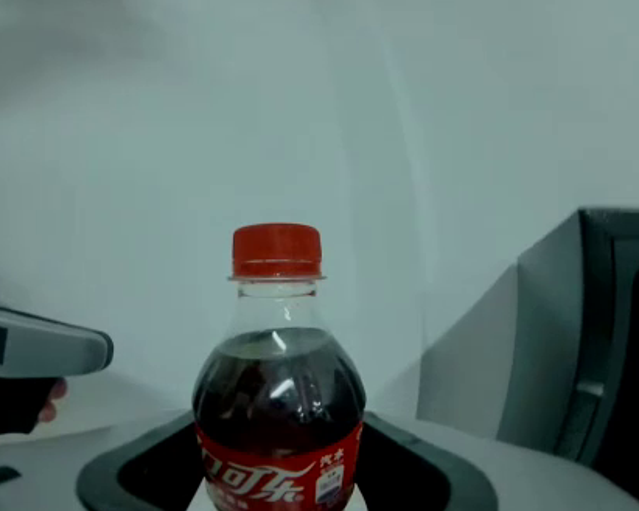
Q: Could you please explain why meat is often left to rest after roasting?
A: Resting lets the juices settle back through the meat, so it stays moist when it is carved.
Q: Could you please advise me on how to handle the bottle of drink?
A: Grip it gently around the body, keep it upright and avoid shaking it, as the drink may be fizzy.
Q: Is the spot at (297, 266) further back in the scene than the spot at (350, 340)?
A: no
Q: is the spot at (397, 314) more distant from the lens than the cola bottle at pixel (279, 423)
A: yes
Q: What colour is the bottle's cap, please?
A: Red
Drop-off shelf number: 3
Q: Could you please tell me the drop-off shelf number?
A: Shelf 3
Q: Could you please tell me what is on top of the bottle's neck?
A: A screw cap is on top of the bottle's neck.
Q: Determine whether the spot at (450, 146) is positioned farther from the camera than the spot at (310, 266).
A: yes
